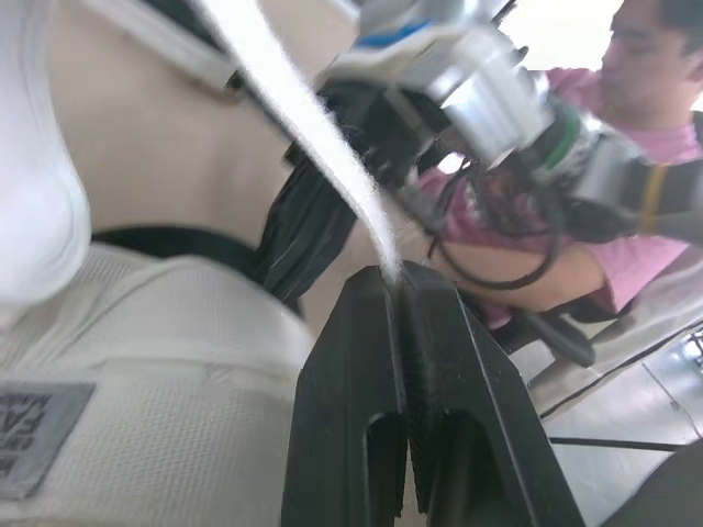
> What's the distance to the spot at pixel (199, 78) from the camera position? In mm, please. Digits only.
279
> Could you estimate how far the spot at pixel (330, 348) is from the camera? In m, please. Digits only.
0.066
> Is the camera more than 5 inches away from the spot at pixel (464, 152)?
yep
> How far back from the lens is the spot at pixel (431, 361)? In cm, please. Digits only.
6.2
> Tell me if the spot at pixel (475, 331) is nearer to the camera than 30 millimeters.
nope
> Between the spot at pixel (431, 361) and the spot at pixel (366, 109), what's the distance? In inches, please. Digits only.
5.5
